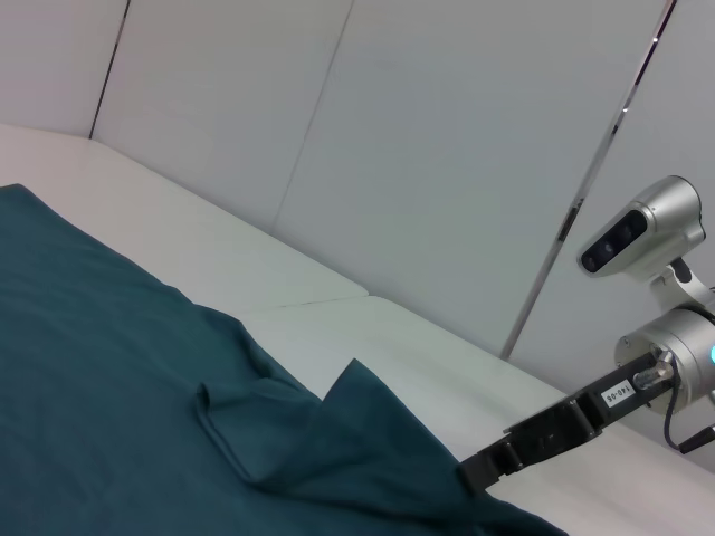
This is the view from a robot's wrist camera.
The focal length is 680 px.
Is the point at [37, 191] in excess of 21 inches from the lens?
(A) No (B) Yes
(B) Yes
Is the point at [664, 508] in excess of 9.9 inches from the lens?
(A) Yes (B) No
(A) Yes
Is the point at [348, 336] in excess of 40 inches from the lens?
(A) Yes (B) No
(B) No
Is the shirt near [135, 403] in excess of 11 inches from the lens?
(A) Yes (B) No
(A) Yes
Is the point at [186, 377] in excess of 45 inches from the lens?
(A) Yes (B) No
(B) No
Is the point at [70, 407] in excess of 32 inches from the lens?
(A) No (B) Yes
(A) No
